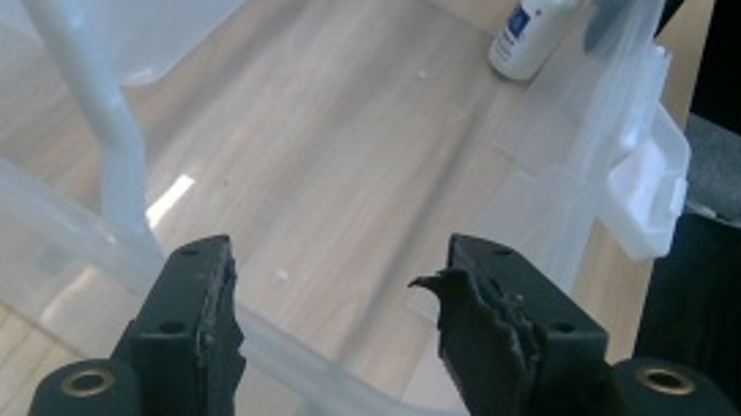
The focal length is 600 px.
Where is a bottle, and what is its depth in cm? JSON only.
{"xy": [526, 42], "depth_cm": 33.0}
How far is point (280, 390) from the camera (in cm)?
15.3
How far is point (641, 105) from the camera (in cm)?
20.0
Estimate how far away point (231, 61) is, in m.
0.311
